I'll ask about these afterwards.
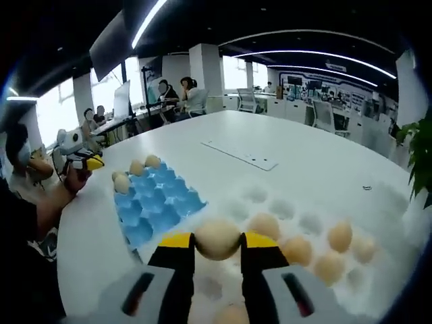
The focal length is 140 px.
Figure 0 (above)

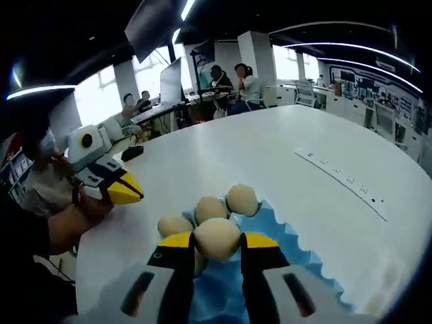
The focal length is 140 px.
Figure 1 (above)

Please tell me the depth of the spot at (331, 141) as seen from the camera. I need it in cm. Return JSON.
{"answer_cm": 34.4}
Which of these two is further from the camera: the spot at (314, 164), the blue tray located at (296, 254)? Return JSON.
{"answer": "spot at (314, 164)"}
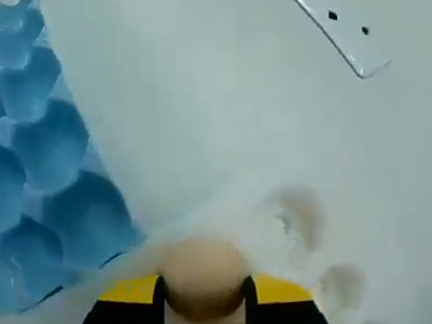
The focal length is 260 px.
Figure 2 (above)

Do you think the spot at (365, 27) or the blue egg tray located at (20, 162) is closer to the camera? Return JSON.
{"answer": "blue egg tray located at (20, 162)"}
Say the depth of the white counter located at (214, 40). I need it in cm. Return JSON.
{"answer_cm": 16.5}
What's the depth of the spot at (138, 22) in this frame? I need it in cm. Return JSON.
{"answer_cm": 16.5}
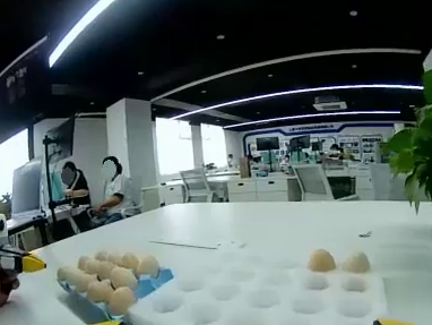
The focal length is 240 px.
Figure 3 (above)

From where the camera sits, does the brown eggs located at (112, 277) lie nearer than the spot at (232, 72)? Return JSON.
{"answer": true}
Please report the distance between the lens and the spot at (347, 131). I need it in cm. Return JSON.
{"answer_cm": 485.6}
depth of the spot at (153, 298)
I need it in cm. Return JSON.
{"answer_cm": 25.8}
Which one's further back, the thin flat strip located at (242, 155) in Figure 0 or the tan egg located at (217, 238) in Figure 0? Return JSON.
{"answer": "thin flat strip"}
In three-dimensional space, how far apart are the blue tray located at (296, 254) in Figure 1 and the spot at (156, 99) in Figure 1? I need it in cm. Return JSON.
{"answer_cm": 433.2}
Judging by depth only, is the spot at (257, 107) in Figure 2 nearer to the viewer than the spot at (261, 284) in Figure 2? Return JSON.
{"answer": false}
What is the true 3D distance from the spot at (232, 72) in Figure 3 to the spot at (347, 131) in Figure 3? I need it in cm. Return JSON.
{"answer_cm": 296.7}
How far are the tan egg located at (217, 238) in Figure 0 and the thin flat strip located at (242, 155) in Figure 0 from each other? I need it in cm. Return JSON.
{"answer_cm": 33.5}
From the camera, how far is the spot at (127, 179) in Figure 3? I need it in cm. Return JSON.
{"answer_cm": 239.3}
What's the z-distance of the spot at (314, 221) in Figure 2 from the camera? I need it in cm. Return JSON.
{"answer_cm": 13.5}
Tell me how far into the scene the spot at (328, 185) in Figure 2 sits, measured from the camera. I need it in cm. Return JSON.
{"answer_cm": 15.7}
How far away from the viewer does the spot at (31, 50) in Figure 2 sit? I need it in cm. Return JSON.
{"answer_cm": 13.0}
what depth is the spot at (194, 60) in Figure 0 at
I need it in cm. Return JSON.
{"answer_cm": 350.0}
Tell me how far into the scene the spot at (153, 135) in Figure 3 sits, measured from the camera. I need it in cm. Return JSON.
{"answer_cm": 506.5}
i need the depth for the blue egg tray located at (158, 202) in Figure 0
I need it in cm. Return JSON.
{"answer_cm": 22.6}
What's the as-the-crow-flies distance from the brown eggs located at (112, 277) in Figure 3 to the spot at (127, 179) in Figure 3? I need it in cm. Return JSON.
{"answer_cm": 222.4}
